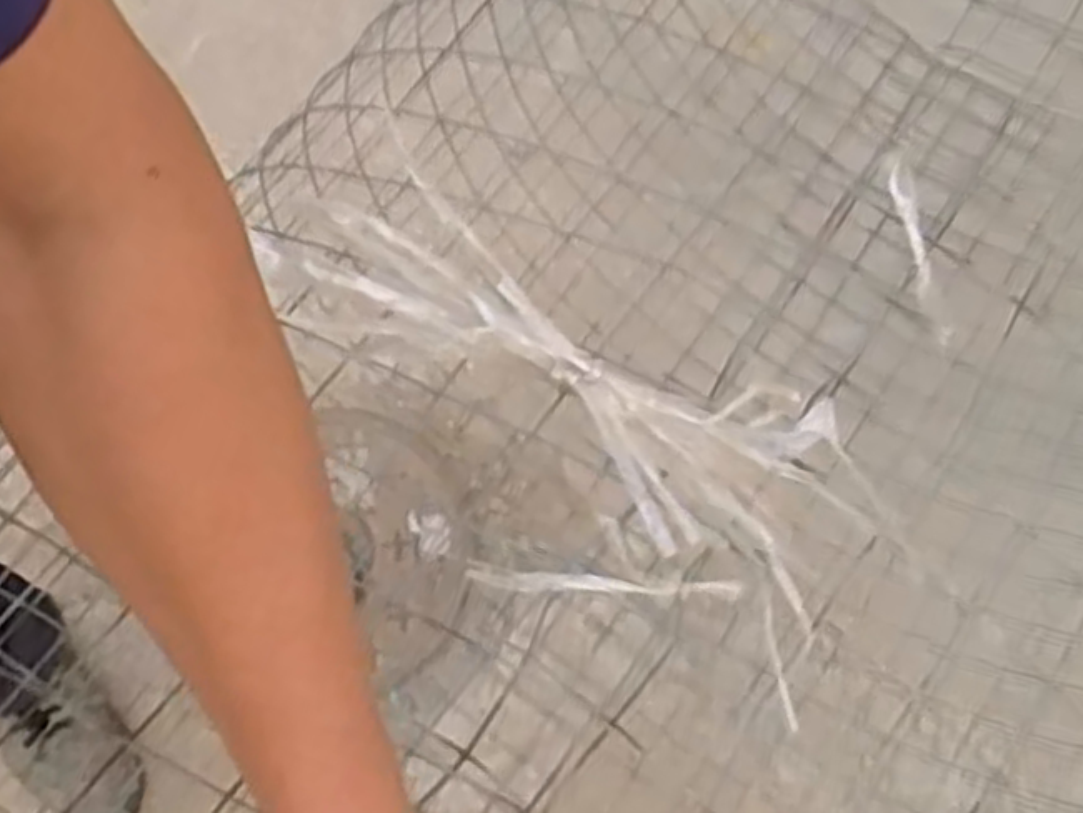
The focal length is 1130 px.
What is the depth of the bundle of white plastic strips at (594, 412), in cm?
52.7
